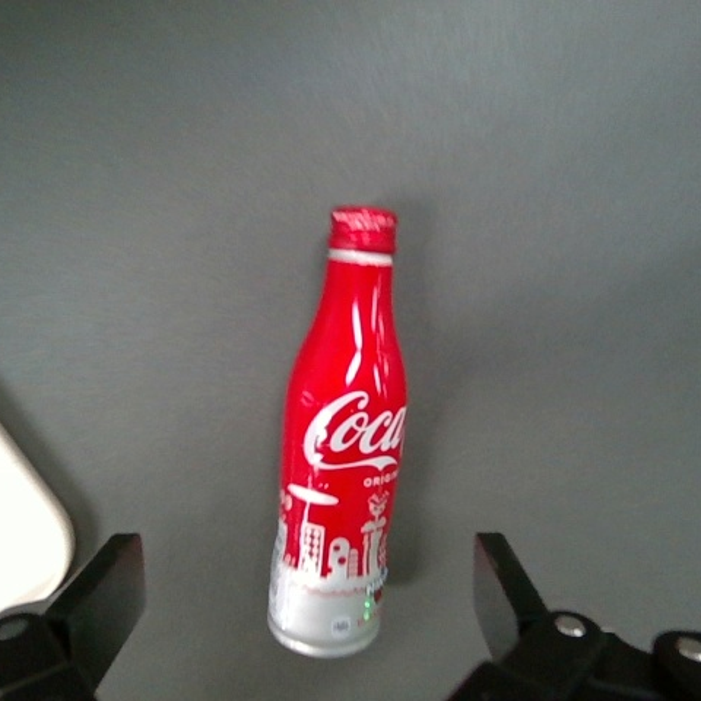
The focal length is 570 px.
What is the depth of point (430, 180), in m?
0.246
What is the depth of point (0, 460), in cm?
26.3
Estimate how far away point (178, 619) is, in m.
0.278
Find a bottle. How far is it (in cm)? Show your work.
Location: (346, 395)
Opposite edges: (322, 655), (364, 208)
Size in pixels = sqrt((364 - 322)**2 + (655 - 208)**2) = 449 px
Actual size ~ 17.0 cm
Distance from the camera = focal length * actual size / size in pixels = 570 * 17.0 / 449 = 21.6 cm
